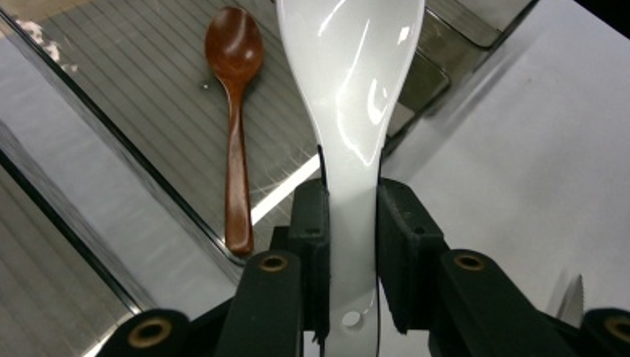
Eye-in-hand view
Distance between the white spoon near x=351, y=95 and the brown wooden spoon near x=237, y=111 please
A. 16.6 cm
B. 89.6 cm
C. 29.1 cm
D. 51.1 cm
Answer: A.
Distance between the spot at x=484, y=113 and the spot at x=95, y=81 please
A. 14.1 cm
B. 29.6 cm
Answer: B.
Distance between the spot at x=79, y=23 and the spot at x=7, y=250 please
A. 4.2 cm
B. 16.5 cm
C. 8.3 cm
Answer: B.
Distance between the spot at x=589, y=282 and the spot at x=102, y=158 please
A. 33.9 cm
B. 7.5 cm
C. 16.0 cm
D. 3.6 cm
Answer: A.
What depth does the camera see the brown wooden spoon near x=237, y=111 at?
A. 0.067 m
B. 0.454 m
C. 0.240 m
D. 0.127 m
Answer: C.
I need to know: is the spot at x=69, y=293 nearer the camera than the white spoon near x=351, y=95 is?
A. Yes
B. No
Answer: B.
